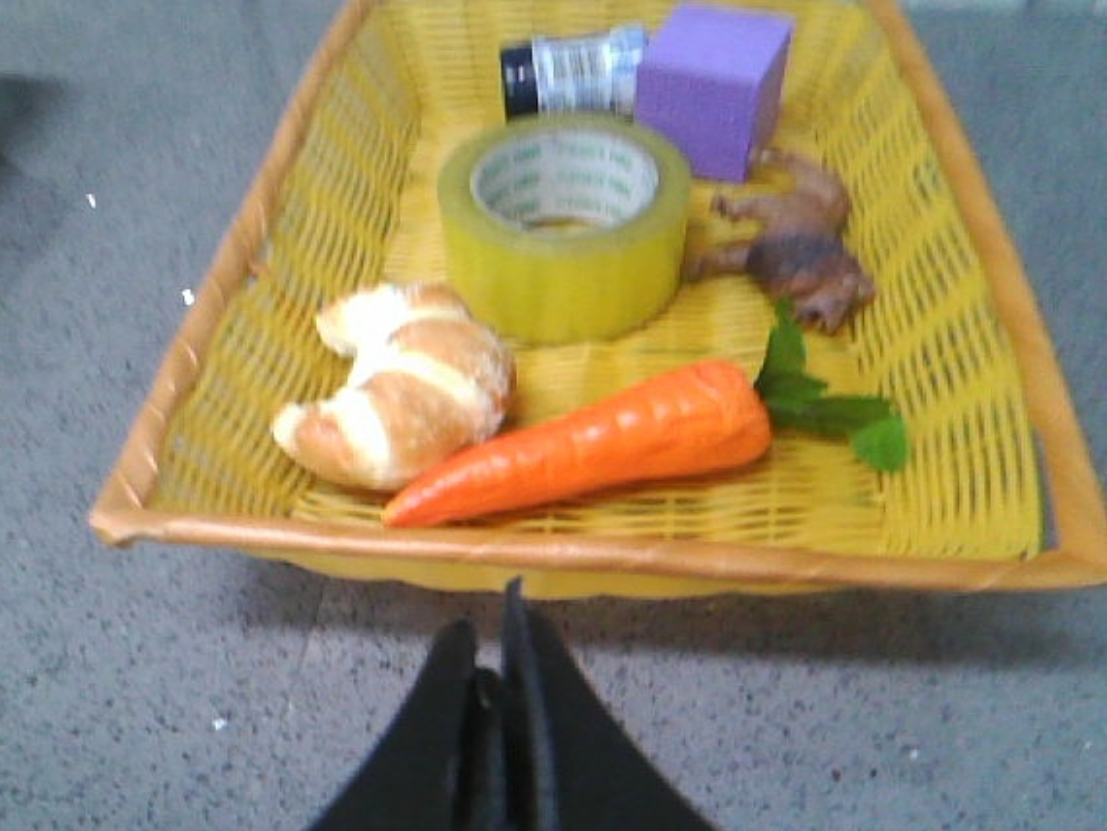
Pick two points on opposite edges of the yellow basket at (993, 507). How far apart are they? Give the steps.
Actual size: about 29.3 cm
Opposite edges: (199, 291), (1030, 291)
Apparent size = 1030 - 199 = 831 px
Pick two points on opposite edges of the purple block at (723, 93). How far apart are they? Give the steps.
Actual size: about 7.1 cm
Opposite edges: (638, 79), (778, 102)
Apparent size = sqrt((778 - 638)^2 + (102 - 79)^2) = 142 px
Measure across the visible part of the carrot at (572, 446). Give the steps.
Actual size: about 12.5 cm
Opposite edges: (412, 482), (763, 404)
Apparent size = sqrt((763 - 412)^2 + (482 - 404)^2) = 360 px
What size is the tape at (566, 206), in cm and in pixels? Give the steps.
Actual size: about 10.0 cm
Opposite edges: (443, 229), (684, 229)
Apparent size = 684 - 443 = 241 px
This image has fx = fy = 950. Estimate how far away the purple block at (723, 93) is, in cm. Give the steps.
Distance from the camera = focal length * actual size / apparent size = 950 * 7.1 / 142 = 47.5 cm
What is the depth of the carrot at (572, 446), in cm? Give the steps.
Distance from the camera = focal length * actual size / apparent size = 950 * 12.5 / 360 = 33.0 cm
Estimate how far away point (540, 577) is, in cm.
28.2
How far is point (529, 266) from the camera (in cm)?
38.3
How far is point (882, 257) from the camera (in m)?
0.407
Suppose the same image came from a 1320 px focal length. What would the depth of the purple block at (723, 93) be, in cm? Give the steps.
Distance from the camera = focal length * actual size / apparent size = 1320 * 7.1 / 142 = 66.0 cm
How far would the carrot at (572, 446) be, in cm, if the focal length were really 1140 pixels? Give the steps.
Distance from the camera = focal length * actual size / apparent size = 1140 * 12.5 / 360 = 39.6 cm
